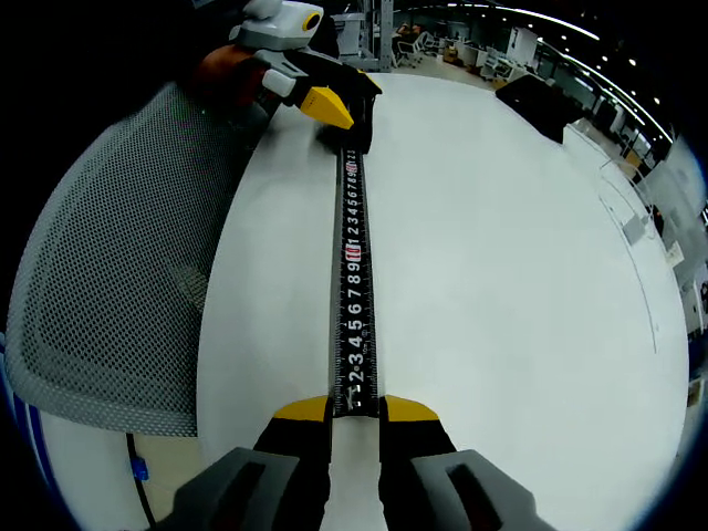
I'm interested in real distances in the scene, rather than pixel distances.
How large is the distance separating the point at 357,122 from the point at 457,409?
0.261m

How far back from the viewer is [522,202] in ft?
0.649

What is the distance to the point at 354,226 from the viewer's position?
6.48 inches

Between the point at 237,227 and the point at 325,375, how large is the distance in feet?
0.476

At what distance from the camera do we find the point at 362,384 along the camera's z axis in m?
0.111

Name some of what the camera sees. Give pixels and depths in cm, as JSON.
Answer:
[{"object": "extended blade", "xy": [354, 278], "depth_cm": 14.1}]

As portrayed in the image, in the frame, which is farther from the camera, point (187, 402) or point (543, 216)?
point (543, 216)

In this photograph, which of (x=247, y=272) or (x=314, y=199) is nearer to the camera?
(x=247, y=272)

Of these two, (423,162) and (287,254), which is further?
(423,162)

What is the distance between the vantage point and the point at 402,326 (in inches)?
5.82

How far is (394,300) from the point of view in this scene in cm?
15.5

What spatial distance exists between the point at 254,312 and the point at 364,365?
0.086 meters

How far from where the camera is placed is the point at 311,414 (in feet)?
0.266

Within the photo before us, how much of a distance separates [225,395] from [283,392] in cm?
4.4

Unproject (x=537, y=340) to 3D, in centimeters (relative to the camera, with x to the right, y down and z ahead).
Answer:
(14.1, 4.7, 13.9)

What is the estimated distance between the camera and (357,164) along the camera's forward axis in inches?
7.86

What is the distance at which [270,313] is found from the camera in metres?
0.152

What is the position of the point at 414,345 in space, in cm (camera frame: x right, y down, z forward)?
(3.7, 4.2, 14.2)
